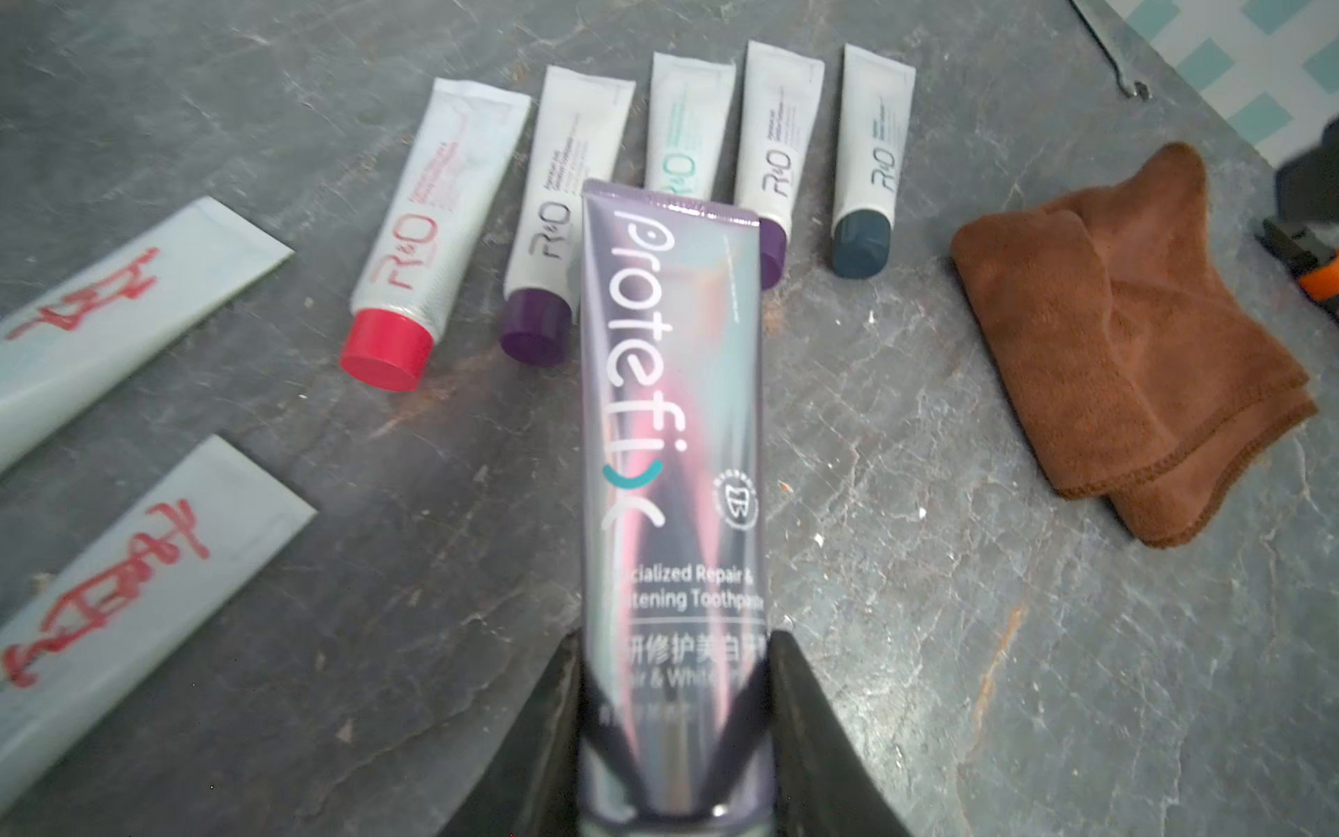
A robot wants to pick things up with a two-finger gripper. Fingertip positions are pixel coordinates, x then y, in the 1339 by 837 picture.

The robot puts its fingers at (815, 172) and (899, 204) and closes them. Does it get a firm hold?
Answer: Yes

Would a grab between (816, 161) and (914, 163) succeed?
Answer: Yes

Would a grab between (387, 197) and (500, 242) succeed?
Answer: Yes

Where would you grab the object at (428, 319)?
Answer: [[381, 215], [499, 246]]

